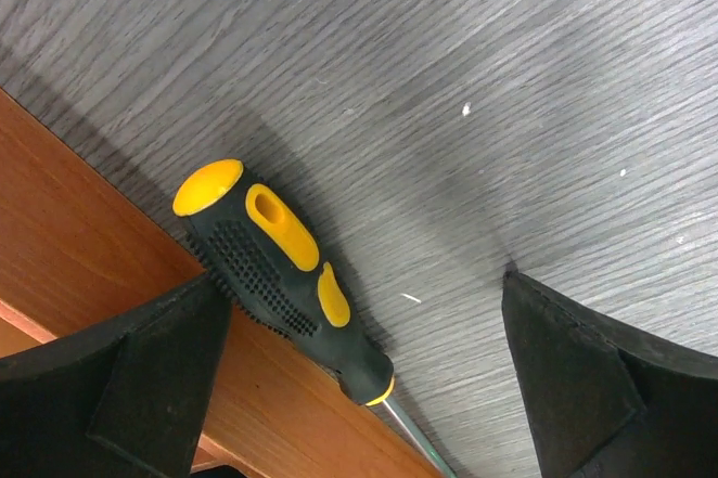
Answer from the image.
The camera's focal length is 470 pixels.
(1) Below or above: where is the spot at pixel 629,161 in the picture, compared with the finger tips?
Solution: above
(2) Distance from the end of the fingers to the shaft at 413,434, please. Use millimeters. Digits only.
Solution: 94
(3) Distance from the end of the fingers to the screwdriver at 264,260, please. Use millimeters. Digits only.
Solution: 39
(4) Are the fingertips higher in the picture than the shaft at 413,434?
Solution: yes
